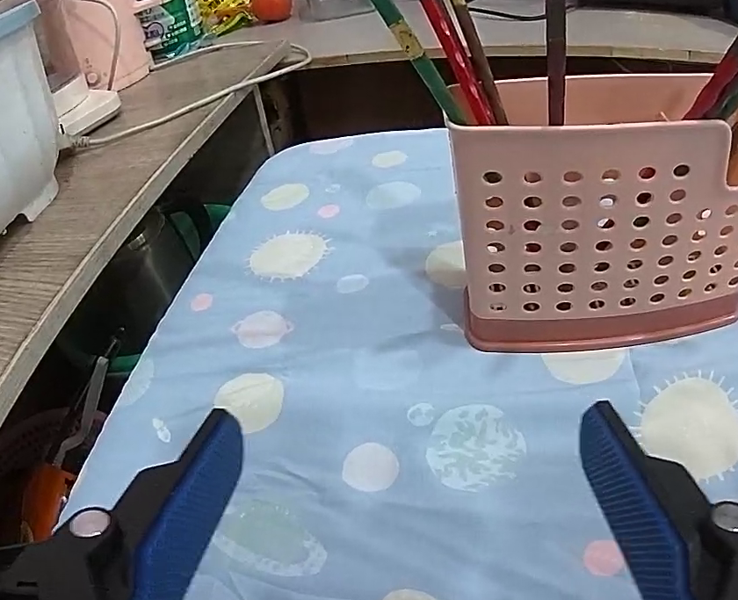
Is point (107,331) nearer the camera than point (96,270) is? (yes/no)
no
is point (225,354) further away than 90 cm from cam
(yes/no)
no
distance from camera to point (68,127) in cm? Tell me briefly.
Roughly 51.4 cm from the viewpoint.
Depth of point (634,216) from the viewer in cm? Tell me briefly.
24.2 cm or so.
